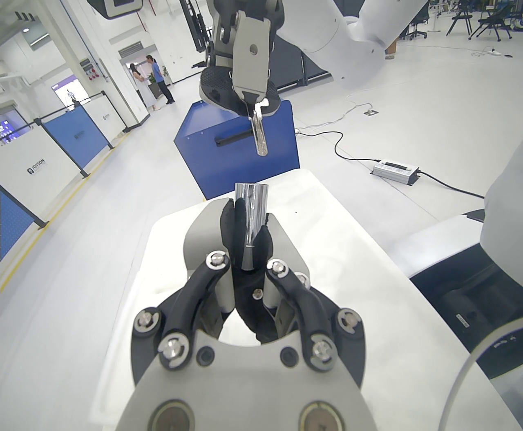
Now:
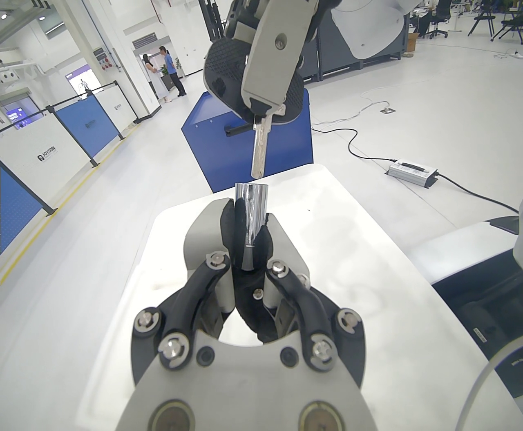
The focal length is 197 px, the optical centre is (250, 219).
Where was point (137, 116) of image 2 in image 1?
[126, 125]
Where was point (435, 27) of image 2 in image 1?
[415, 28]
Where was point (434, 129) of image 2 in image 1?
[415, 128]
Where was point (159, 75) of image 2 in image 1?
[147, 83]
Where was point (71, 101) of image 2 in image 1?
[58, 112]
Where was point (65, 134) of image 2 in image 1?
[54, 146]
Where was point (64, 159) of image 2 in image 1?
[54, 171]
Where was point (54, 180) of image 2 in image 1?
[44, 192]
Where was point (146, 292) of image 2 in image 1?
[147, 296]
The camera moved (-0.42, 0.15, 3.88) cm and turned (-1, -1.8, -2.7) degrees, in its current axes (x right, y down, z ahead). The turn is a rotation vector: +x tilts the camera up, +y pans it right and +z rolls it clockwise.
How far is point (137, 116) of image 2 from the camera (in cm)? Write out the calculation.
Same point in image 1: (126, 125)
Lens distortion: small
Corrected for the turn = (126, 125) rotated by (1, 1.8, 2.7) degrees = (138, 117)
Disparity in x = 138 - 137 = 1 px, too small to triangulate
Depth: about 529.3 cm
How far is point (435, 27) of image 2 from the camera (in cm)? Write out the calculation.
Same point in image 1: (415, 28)
Lens distortion: too large to triangulate
Depth: about 395.8 cm
